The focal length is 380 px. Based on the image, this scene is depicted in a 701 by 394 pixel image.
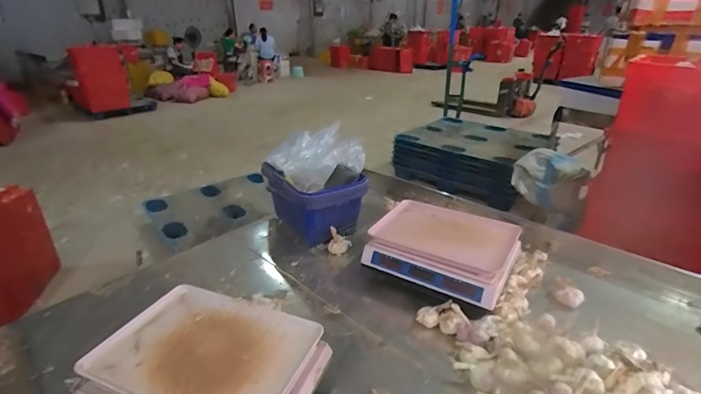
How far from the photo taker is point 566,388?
0.605 metres

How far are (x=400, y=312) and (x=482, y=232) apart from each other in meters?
0.296

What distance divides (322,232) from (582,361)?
70.7 centimetres

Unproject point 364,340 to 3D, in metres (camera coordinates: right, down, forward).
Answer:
(0.030, 0.308, 0.810)

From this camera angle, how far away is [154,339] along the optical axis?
65.8 centimetres

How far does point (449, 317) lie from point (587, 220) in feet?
5.334

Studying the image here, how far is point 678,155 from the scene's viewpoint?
1657mm

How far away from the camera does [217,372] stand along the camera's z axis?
58.6 centimetres

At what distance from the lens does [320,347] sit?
0.671 m

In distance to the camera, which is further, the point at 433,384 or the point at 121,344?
the point at 433,384

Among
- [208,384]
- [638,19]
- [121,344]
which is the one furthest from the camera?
[638,19]

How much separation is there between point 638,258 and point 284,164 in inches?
41.94

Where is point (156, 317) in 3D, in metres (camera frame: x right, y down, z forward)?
(-0.363, 0.225, 0.707)

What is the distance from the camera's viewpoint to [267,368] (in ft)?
1.956

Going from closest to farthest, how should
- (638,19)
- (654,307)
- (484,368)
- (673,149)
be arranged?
(484,368) → (654,307) → (673,149) → (638,19)

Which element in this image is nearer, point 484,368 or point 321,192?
point 484,368

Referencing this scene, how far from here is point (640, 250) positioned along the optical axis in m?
1.804

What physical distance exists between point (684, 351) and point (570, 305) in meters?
0.222

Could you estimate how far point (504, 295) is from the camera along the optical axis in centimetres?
88.5

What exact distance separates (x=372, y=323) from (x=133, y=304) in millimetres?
605

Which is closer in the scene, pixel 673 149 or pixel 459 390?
pixel 459 390

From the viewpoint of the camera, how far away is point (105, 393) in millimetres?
593

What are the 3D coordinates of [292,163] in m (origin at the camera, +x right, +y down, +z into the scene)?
(-0.198, -0.113, 1.285)
